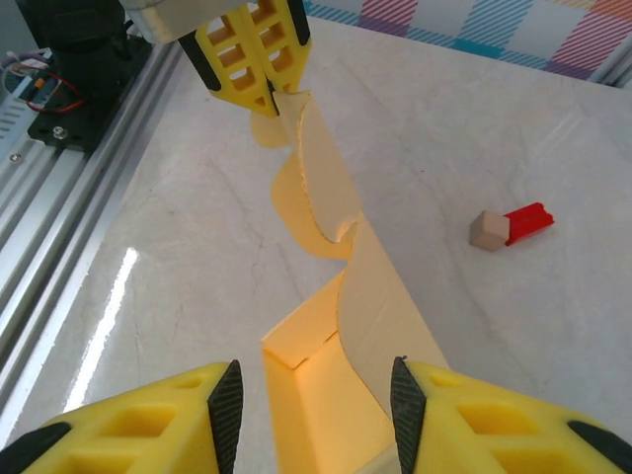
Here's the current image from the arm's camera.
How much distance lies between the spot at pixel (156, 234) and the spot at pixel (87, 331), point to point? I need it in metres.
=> 0.107 m
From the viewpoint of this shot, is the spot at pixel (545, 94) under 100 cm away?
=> Yes
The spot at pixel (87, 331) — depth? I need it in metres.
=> 0.330 m
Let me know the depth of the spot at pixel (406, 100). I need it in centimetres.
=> 54.7 cm
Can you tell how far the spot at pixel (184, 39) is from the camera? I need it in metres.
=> 0.146 m
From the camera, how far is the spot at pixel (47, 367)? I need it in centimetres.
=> 31.1 cm
